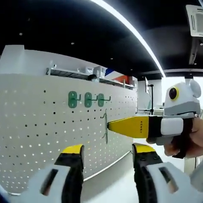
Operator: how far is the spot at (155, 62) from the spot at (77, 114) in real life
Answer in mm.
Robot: 3815
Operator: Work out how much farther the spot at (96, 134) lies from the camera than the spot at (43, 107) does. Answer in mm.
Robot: 114
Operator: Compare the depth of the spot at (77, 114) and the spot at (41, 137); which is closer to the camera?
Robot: spot at (41, 137)
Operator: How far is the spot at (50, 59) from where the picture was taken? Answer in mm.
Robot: 2179
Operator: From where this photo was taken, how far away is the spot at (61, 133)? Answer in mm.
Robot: 208
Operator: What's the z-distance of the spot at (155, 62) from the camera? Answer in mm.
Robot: 2881
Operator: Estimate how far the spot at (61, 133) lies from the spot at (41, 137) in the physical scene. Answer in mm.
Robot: 58
